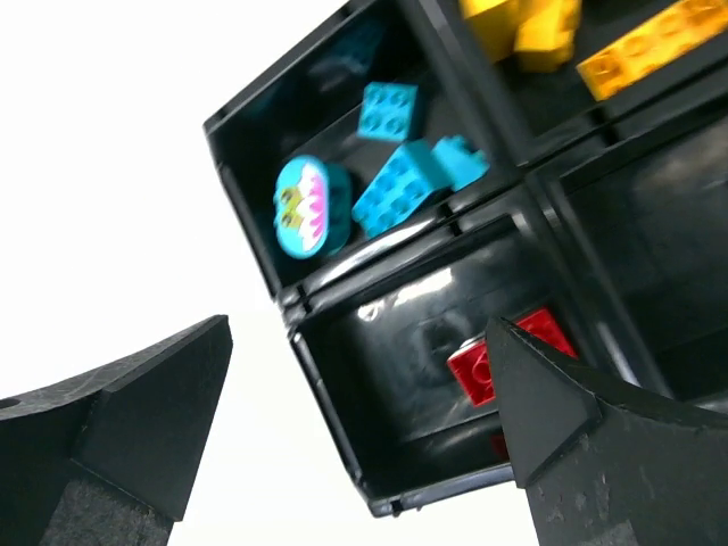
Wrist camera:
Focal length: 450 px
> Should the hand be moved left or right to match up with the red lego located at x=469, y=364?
right
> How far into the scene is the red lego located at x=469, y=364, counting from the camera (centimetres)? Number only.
26.1
